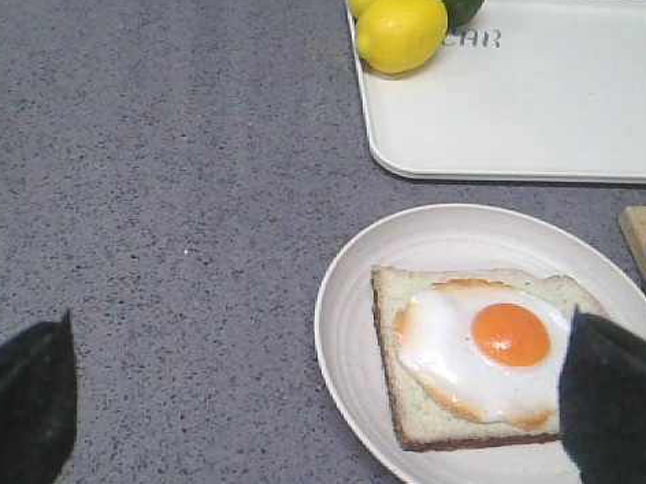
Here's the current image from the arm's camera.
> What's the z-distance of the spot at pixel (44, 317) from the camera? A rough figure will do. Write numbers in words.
fifteen inches
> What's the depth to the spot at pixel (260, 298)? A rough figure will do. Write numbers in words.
sixteen inches
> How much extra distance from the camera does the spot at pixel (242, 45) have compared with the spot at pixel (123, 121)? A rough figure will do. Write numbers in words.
three inches
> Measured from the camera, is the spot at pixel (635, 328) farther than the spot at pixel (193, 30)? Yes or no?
no
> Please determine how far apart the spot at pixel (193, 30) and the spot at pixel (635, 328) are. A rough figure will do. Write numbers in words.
sixteen inches
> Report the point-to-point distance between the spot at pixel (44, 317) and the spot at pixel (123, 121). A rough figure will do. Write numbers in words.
seven inches
